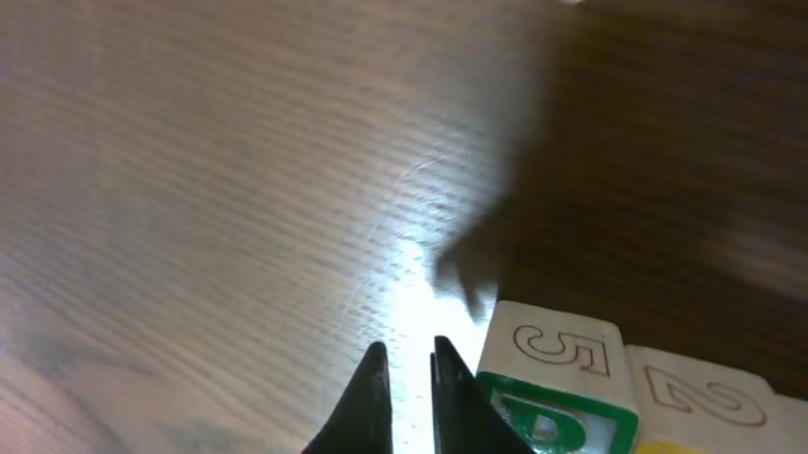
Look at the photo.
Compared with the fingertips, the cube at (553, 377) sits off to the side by 3.0 centimetres right.
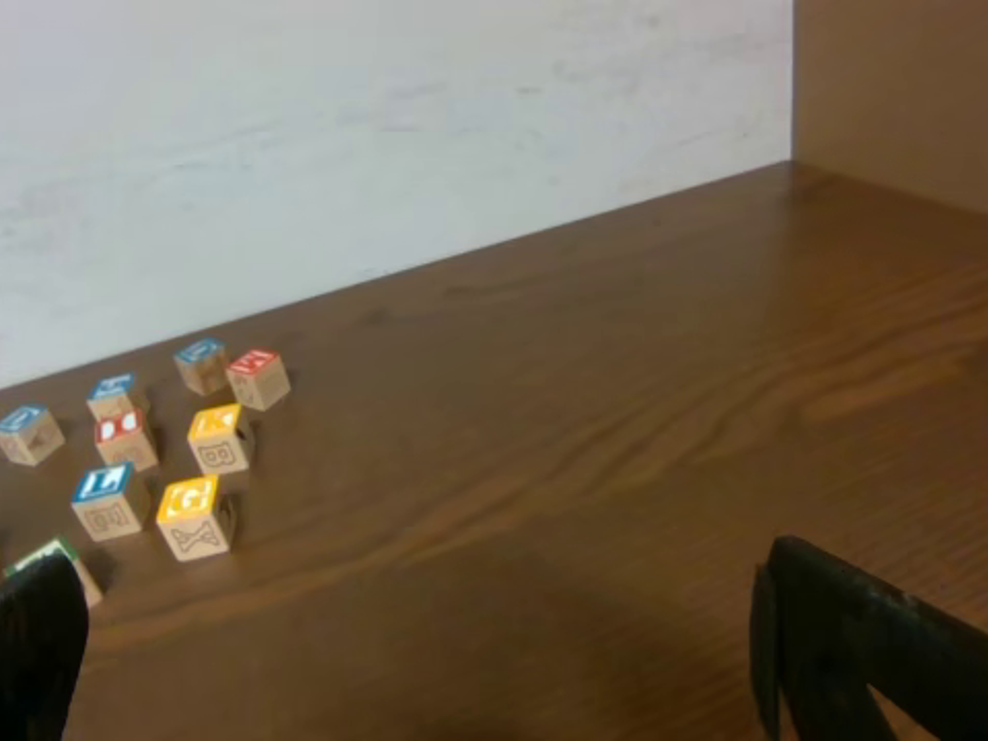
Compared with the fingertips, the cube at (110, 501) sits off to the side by 16.7 centimetres left.
